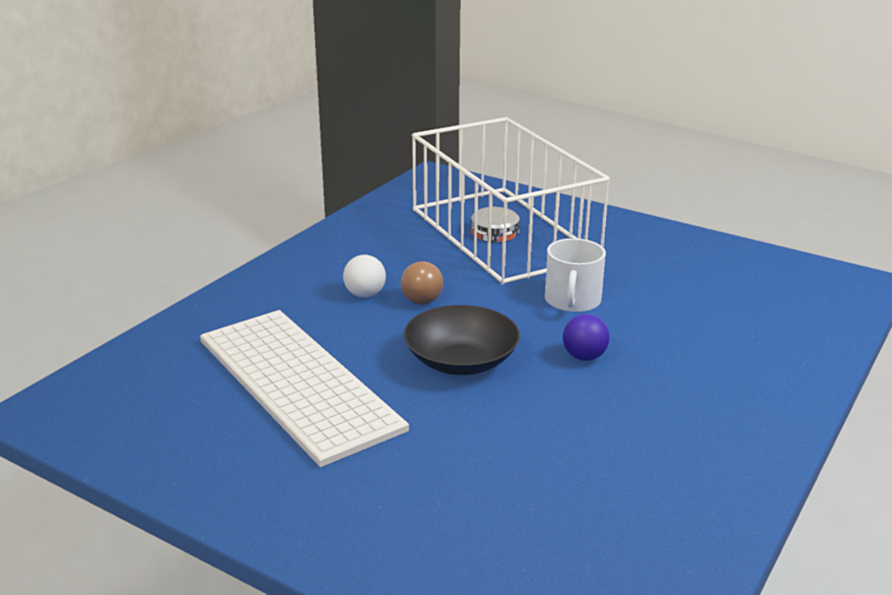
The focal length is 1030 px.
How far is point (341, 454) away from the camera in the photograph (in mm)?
1275

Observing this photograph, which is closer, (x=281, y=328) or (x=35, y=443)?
(x=35, y=443)

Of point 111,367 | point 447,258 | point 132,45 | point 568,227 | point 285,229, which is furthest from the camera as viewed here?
point 132,45

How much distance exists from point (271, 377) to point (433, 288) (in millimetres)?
309

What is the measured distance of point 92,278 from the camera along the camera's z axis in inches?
128.39

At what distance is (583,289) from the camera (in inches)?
62.50

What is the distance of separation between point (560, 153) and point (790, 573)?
1.030m

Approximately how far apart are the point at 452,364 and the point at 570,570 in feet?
1.201

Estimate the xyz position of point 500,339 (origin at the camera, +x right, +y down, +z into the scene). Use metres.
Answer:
(0.079, 0.061, 1.496)

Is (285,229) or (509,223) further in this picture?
(285,229)

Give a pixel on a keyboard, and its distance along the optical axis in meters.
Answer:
(304,388), 1.386 meters

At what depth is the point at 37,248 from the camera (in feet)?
11.297

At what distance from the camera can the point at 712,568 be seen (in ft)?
3.666

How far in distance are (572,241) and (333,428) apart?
1.784 feet

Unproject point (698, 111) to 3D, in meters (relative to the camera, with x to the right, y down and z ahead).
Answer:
(1.088, -0.803, 4.448)

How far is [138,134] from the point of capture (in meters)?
4.179

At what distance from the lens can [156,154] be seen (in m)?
4.197

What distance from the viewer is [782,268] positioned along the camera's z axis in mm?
1737
